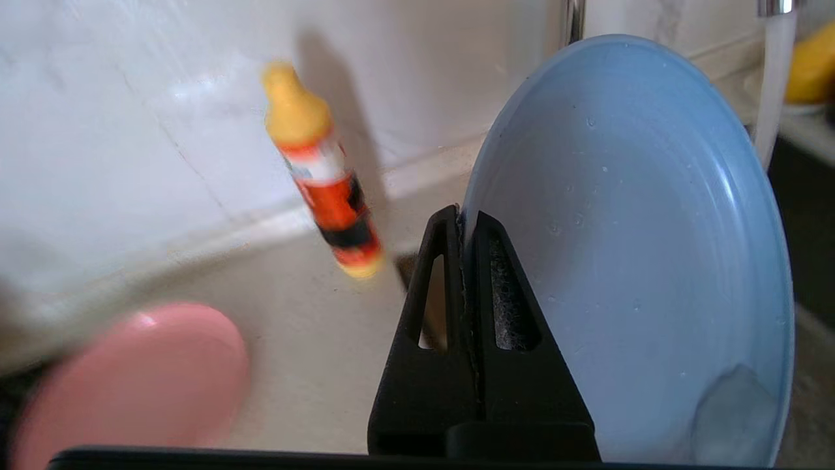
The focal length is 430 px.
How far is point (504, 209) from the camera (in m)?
0.16
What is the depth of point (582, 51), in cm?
16.4
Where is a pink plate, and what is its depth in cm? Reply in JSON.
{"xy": [130, 378], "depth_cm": 44.6}
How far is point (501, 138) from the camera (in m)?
0.15
